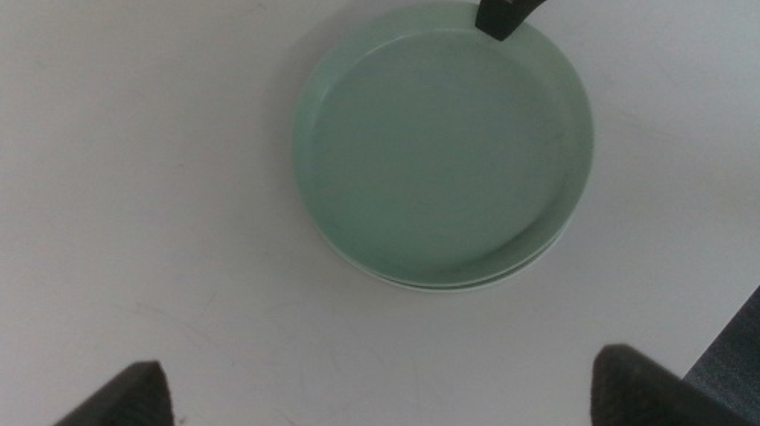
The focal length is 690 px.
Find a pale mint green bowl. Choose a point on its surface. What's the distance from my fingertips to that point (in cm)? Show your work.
Where the fingertips would meet: pixel (393, 400), depth ~ 11.9 cm
Pale mint green bowl: pixel (443, 133), depth ~ 47.9 cm
Forward = object depth - fingertip depth = 47.9 - 11.9 = 36.0 cm
Right of the fingertips ~ 4.7 cm
Down from the fingertips ~ -9.9 cm
Straight-line distance = sqrt(forward**2 + right**2 + down**2) = sqrt(36.0**2 + 4.7**2 + (-9.9)**2) = 37.6 cm
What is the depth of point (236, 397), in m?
0.411
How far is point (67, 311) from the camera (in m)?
0.432
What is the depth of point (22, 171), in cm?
47.3
